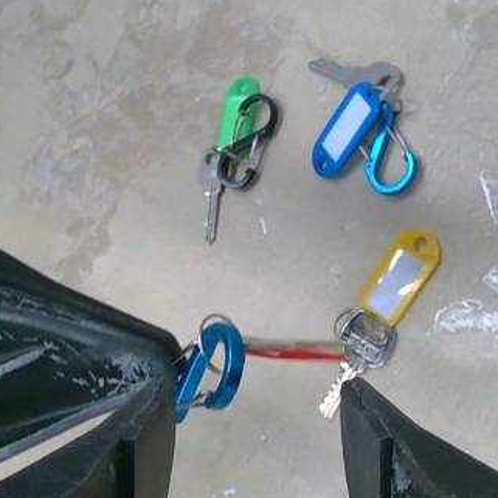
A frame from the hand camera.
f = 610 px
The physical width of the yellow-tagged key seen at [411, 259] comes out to 2.2 cm.
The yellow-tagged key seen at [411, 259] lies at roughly 26.8 cm from the camera.
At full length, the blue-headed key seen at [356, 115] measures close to 4.8 cm.
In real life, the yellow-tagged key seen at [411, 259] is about 4.3 cm long.
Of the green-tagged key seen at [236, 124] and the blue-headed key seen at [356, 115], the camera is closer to the blue-headed key.
